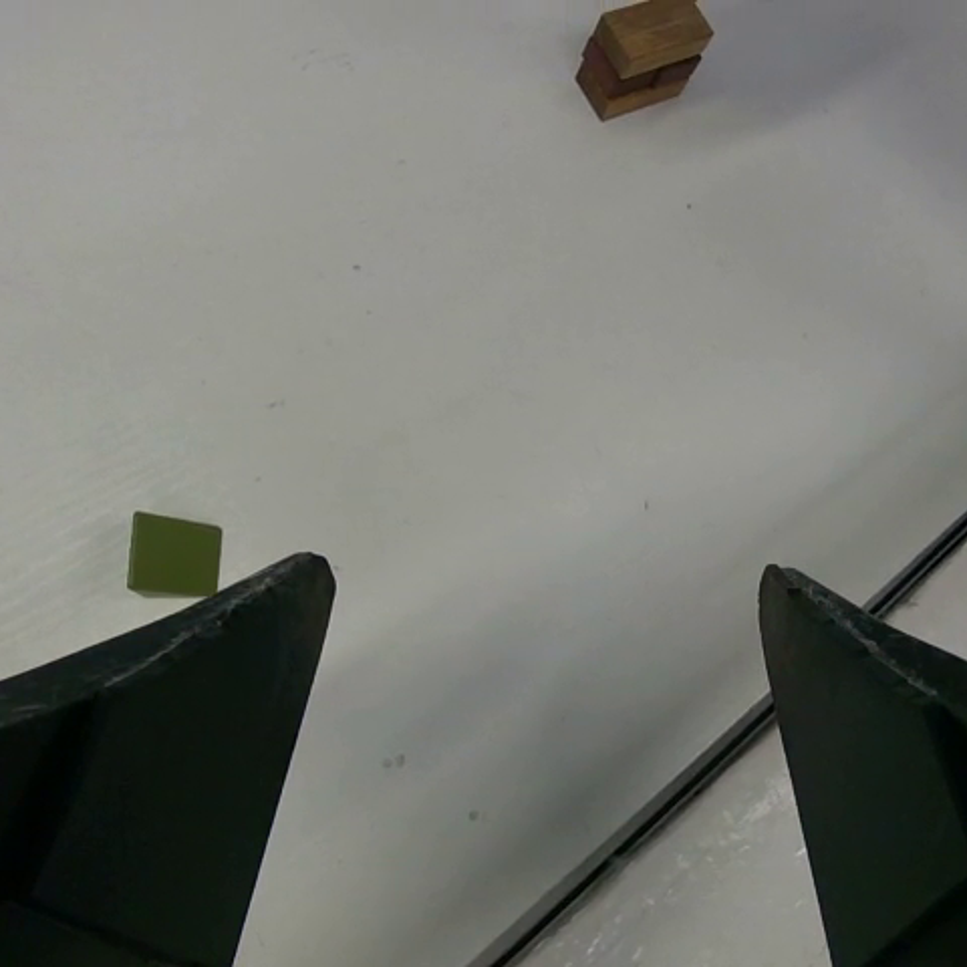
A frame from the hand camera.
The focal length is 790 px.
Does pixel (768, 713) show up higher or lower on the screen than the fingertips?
In the picture, pixel (768, 713) appears lower than the fingertips.
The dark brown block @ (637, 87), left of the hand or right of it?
To line up with the dark brown block @ (637, 87), the gripper must shift right.
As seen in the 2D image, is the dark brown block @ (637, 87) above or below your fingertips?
The dark brown block @ (637, 87) appears above the fingertips in the 2D image.
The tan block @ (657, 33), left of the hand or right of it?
To line up with the tan block @ (657, 33), the gripper must shift right.
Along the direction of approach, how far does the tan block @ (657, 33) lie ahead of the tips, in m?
For the fingertips to be even with the tan block @ (657, 33), the arm must advance 0.360 m.
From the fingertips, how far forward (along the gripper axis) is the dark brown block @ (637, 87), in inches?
For the fingertips to be even with the dark brown block @ (637, 87), the arm must advance 14.2 in.
